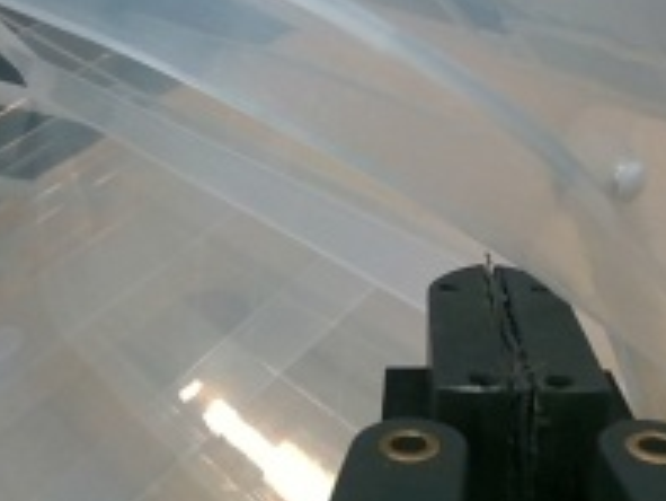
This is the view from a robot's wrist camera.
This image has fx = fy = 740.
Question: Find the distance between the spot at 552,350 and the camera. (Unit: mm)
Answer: 88 millimeters.

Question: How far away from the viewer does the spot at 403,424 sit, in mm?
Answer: 77 millimeters.

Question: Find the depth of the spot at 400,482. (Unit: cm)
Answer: 6.7 centimeters.

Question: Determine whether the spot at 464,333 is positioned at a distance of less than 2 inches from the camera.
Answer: Nope.

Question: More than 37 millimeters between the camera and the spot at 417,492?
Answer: Yep.

